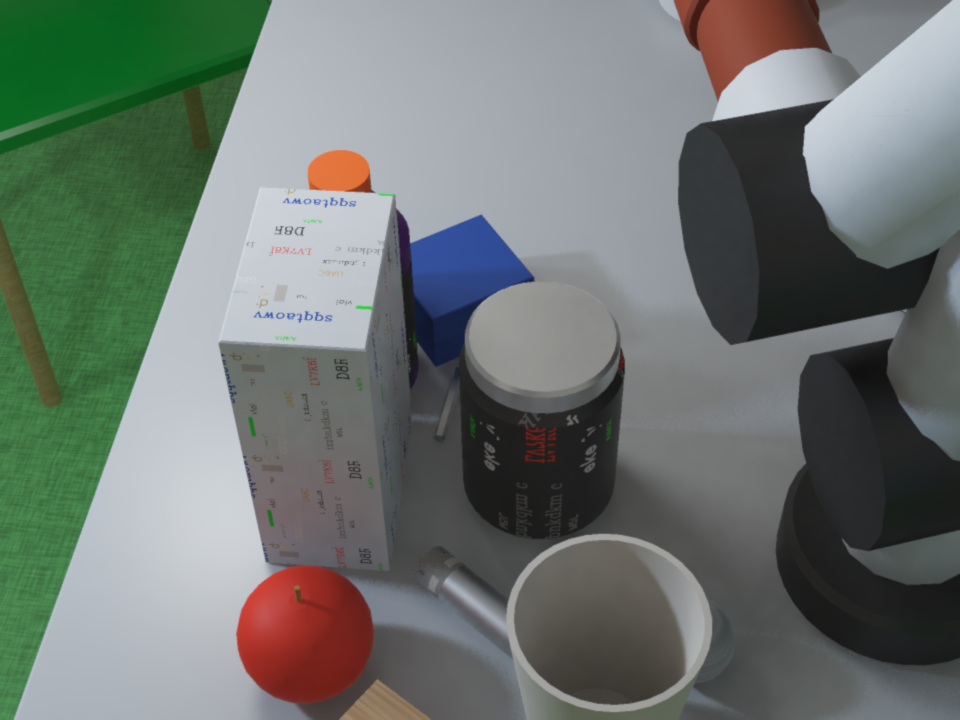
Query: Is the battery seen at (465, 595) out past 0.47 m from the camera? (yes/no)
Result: Yes
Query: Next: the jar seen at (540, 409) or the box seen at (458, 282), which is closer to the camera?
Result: jar
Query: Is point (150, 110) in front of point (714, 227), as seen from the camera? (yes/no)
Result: No
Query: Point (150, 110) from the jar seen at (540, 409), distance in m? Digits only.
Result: 1.897
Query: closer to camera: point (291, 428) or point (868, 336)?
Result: point (291, 428)
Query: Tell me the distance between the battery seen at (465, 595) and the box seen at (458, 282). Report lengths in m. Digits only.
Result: 0.188
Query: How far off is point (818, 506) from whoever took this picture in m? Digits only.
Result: 0.733
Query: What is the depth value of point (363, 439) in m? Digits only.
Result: 0.673
